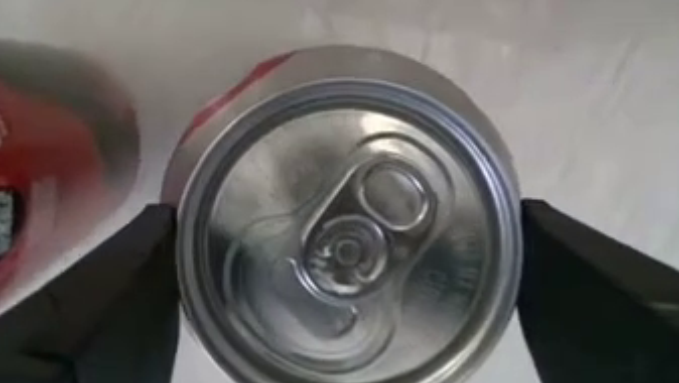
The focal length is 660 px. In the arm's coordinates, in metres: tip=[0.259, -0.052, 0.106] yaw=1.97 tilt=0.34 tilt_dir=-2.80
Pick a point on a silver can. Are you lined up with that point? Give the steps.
Silver can: at (341, 184)
Where the gripper would land: (348, 242)
Gap right in the image ≈ -0.002 m
Gap up in the image ≈ 0.011 m
Image right, in the arm's axes = (cos(yaw), sin(yaw)) = (cos(1.97), sin(1.97)) = (-0.389, 0.921)
Image up, in the arm's axes = (-sin(yaw), cos(yaw)) = (-0.921, -0.389)
Move = gap right × image right + gap up × image up = -0.002 × (-0.389, 0.921) + 0.011 × (-0.921, -0.389) = (-0.009, -0.006) m
Goal = tip + move = (0.259, -0.052) + (-0.009, -0.006) = (0.250, -0.058) m
Length of the move = √((-0.009)² + (-0.006)²) = 0.011 m
Lined up (within 0.02 m)? 0.011 < 0.02, so yes
